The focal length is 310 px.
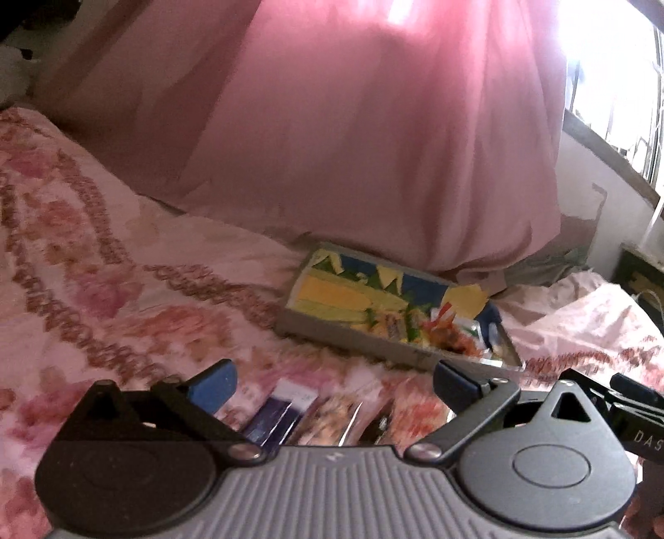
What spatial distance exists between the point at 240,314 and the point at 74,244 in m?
0.27

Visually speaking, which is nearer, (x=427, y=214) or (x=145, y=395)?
(x=145, y=395)

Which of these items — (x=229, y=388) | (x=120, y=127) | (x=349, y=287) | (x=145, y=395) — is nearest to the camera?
(x=145, y=395)

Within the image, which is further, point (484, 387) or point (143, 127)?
point (143, 127)

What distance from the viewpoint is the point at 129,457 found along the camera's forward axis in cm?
4.8

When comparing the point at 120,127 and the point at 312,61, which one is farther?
the point at 120,127

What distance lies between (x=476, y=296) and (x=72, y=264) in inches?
26.75

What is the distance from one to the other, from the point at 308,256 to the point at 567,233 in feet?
2.71

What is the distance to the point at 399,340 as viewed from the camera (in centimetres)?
39.2

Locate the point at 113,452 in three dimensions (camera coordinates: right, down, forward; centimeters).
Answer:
(-5.0, 3.7, 4.8)

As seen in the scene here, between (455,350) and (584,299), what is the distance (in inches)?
16.43

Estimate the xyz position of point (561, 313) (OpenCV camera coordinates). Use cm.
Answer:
(46.6, 5.3, 51.2)

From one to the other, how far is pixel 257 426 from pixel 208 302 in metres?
0.19

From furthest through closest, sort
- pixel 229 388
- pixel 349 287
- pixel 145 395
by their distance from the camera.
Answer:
pixel 349 287, pixel 229 388, pixel 145 395

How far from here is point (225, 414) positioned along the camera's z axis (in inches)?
10.00

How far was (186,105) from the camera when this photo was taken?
0.58 m

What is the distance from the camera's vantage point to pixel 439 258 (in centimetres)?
64.1

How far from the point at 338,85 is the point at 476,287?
523 millimetres

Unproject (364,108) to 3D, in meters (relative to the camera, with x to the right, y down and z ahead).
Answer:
(0.065, -0.403, 0.608)

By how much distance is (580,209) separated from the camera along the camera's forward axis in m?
0.73

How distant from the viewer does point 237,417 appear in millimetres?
255

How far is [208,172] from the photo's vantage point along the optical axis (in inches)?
25.47

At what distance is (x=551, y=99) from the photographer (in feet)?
1.63
